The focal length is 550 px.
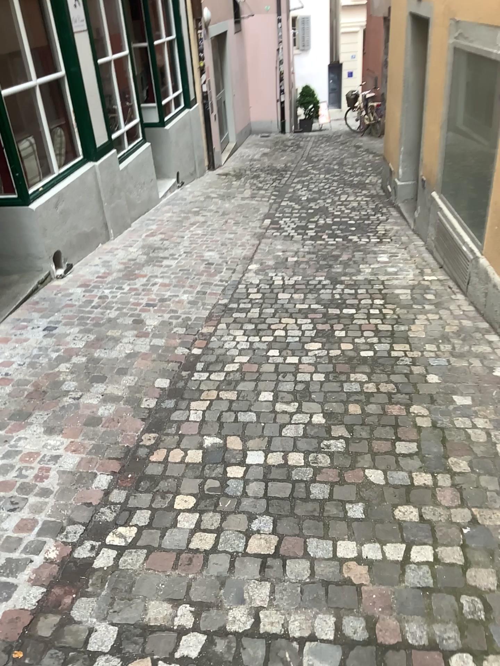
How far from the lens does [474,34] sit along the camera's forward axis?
3.88 meters

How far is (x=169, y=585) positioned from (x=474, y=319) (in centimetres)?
268

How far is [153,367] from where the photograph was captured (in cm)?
329

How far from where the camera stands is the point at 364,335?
3.55 metres

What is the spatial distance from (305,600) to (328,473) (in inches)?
25.2

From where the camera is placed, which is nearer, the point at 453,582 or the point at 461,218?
the point at 453,582

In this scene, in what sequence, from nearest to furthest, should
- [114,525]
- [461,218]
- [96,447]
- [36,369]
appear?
[114,525]
[96,447]
[36,369]
[461,218]

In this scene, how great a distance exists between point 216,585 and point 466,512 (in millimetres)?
979

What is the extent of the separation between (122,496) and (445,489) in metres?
1.31

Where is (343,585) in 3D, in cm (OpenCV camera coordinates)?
(31, 86, 184)

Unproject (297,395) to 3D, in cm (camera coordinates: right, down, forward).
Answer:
(26, 37, 295)

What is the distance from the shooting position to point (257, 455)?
8.24ft

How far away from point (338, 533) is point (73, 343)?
221 cm

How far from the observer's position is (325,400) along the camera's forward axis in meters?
2.89

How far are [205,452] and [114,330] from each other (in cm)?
148

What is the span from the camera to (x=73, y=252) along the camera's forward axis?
4957 mm

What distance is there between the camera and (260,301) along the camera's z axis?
4.14m

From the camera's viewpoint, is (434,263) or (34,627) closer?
(34,627)

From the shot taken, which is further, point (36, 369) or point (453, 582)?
point (36, 369)

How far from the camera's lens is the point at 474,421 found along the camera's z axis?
263cm

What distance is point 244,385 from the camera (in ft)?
10.1

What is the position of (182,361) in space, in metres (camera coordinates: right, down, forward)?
(-0.40, 0.22, 3.35)

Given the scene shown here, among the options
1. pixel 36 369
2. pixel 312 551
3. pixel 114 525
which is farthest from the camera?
pixel 36 369
